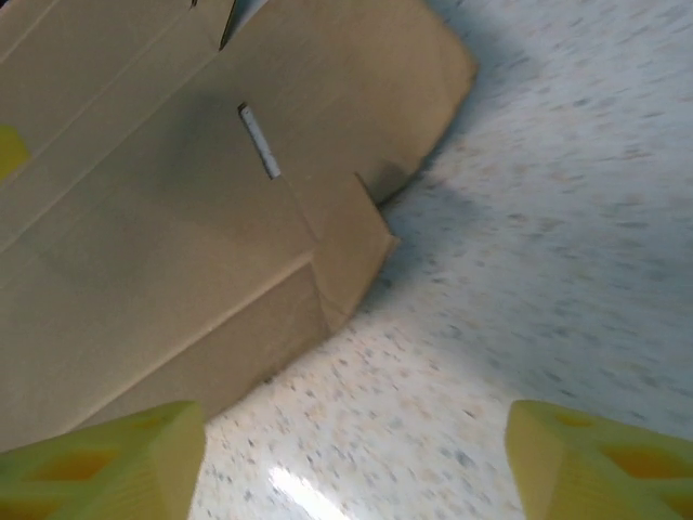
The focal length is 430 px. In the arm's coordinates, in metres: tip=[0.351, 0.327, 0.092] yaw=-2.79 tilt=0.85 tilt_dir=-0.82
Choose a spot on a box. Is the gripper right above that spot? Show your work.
Box: pixel (184, 249)
Going straight down, the gripper lands at: (436, 411)
Offset right in the picture ≈ -0.135 m
Offset up in the picture ≈ 0.085 m
Picture right, in the arm's axes = (cos(yaw), sin(yaw)) = (cos(-2.79), sin(-2.79)) = (-0.939, -0.344)
Picture up, in the arm's axes = (-sin(yaw), cos(yaw)) = (0.344, -0.939)
Move = offset right · picture right + offset up · picture up = -0.135 · (-0.939, -0.344) + 0.085 · (0.344, -0.939) = (0.156, -0.033) m
Target = tip + move = (0.351, 0.327) + (0.156, -0.033) = (0.507, 0.294) m
Distance to move = √(0.156² + (-0.033)²) = 0.159 m
Lined up (within 0.02 m)? 0.159 ≥ 0.02, so no
